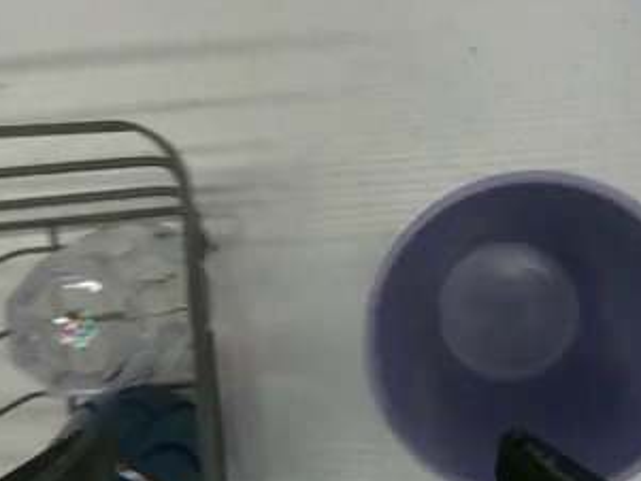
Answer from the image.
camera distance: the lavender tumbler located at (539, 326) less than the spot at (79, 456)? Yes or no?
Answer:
No.
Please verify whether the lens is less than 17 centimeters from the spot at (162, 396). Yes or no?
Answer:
No.
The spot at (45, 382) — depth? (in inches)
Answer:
10.4 inches.
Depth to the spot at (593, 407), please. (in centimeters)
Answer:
24.0 centimeters.
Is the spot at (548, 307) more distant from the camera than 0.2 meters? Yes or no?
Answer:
Yes.
